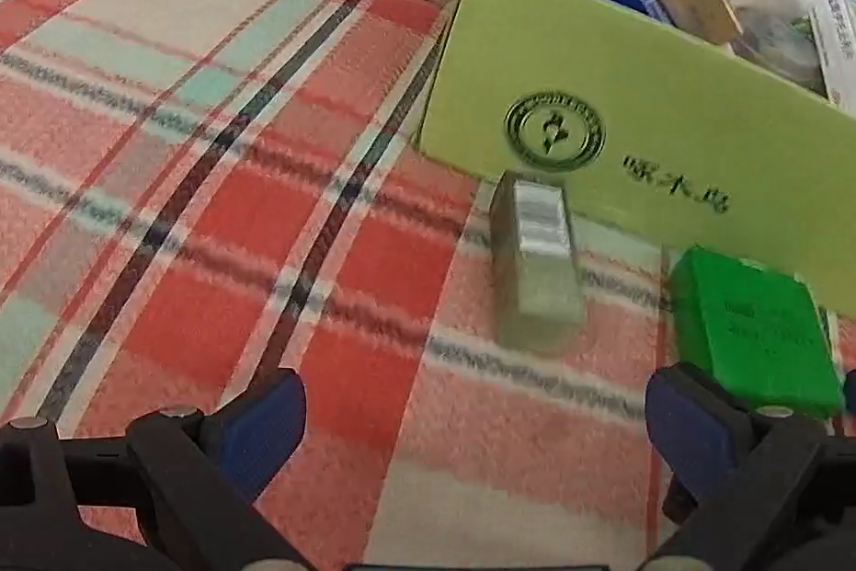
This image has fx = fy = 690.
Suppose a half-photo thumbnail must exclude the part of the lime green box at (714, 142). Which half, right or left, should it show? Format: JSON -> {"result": "left"}
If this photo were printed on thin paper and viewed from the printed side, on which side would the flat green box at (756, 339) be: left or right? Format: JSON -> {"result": "right"}
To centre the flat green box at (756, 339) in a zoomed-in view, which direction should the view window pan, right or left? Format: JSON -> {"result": "right"}
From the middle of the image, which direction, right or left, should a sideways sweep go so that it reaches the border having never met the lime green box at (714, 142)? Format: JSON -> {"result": "left"}
